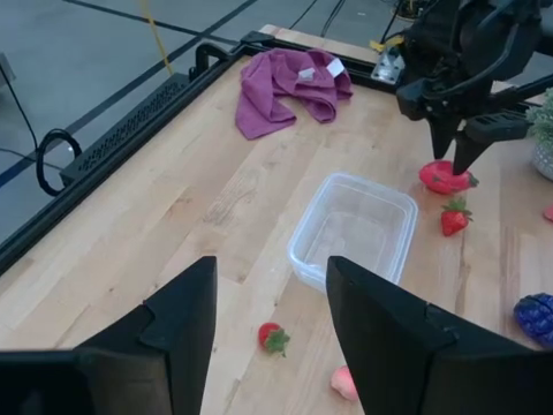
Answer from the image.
The red fruit @ [439, 179] would end up on which side, right or left, if the picture were turned through 360°?
(A) left
(B) right
B
If a laser pointer's dot moved from the strawberry @ [273, 336] to the red fruit @ [439, 179] on a screen displaying this picture, would it travel right or left?
(A) left
(B) right
B
